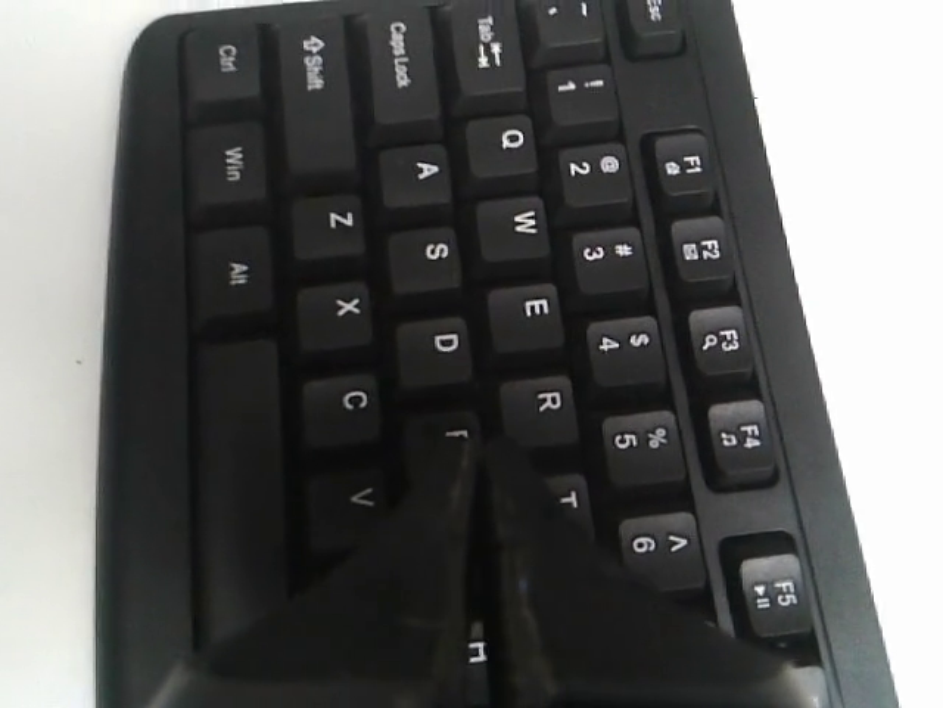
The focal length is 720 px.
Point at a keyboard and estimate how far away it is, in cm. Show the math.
Pixel: (159, 443)
Opposite edges: (105, 354), (811, 354)
Apparent size = 811 - 105 = 706 px
True size ≈ 14.4 cm
Distance from the camera = focal length * true size / apparent size = 720 * 14.4 / 706 = 14.7 cm
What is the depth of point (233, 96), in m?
0.158
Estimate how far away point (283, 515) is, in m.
0.137
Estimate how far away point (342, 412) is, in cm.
14.1
